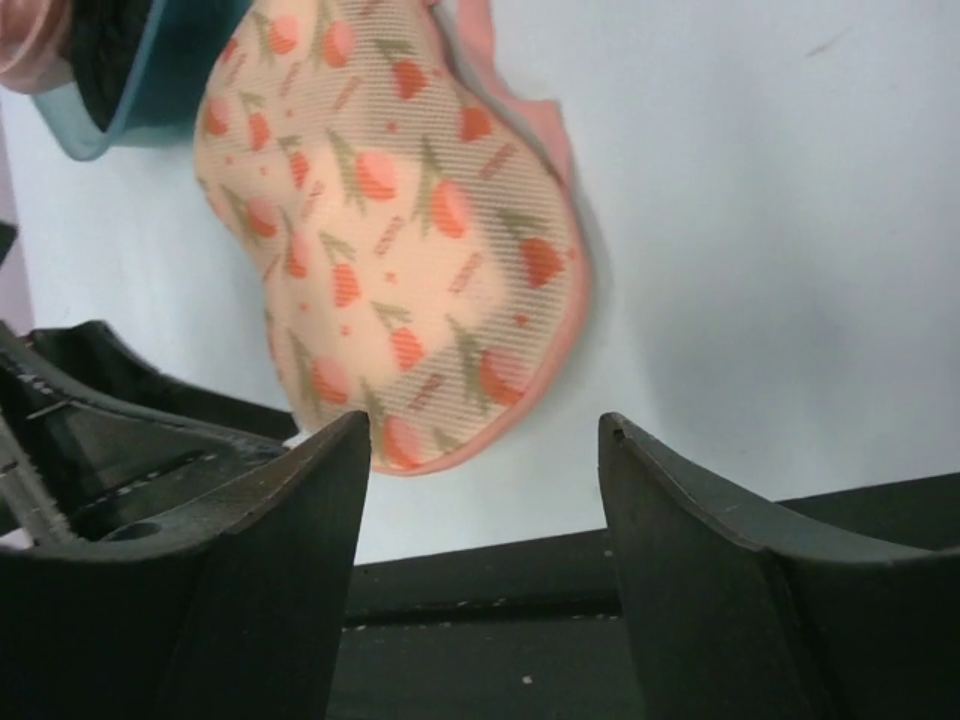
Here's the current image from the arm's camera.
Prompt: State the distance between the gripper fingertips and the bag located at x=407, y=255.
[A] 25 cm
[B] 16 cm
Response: B

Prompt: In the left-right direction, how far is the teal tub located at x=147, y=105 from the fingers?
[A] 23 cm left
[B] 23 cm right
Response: A

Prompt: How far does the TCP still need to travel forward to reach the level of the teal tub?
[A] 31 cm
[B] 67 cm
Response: A

